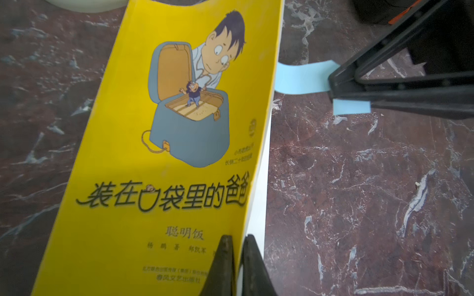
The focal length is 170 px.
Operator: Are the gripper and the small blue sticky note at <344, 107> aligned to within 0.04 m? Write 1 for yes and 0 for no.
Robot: 0
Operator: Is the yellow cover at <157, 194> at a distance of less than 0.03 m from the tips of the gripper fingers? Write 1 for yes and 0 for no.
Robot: 0
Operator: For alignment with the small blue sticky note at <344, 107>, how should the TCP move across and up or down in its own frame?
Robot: 0.067 m to the right, then 0.062 m up.
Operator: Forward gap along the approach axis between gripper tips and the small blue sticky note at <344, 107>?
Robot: 0.041 m.
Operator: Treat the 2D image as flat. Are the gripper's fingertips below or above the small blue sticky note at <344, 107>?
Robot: Below.
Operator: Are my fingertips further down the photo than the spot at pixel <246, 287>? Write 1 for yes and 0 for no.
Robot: 0.
